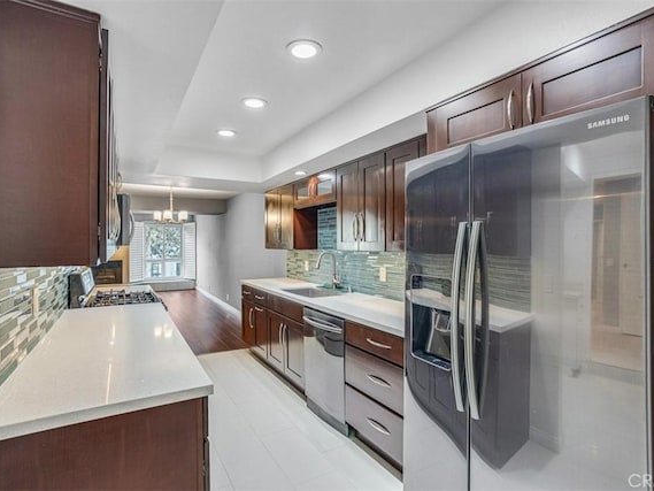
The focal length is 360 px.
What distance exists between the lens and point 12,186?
106 centimetres

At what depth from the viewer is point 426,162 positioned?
167cm

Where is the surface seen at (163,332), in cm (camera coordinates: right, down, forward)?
(-97, 52, 212)

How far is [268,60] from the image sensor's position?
209cm

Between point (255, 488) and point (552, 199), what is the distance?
214 centimetres

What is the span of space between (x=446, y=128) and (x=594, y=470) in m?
1.53

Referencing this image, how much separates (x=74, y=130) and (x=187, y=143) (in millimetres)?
2816

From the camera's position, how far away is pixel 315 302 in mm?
2988

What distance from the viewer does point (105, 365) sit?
1.56m

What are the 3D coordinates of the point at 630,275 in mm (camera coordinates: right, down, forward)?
(857, 84, 1003)

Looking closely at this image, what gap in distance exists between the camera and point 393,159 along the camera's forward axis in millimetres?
2698

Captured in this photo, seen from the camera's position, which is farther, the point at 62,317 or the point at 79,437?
the point at 62,317

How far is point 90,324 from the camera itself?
2362 millimetres

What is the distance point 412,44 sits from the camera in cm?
191

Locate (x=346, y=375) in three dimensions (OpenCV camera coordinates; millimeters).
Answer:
(142, 943, 2582)

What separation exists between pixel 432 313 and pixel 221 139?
291 cm

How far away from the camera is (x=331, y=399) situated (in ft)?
8.96

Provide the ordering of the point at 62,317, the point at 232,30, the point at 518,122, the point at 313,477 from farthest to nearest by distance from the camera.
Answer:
the point at 62,317
the point at 313,477
the point at 232,30
the point at 518,122

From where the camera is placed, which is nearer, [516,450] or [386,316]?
[516,450]

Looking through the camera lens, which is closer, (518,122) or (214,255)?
(518,122)

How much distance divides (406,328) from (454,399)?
16.0 inches

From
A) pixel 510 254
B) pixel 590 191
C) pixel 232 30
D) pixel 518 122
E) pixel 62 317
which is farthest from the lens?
pixel 62 317

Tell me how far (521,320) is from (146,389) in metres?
1.36
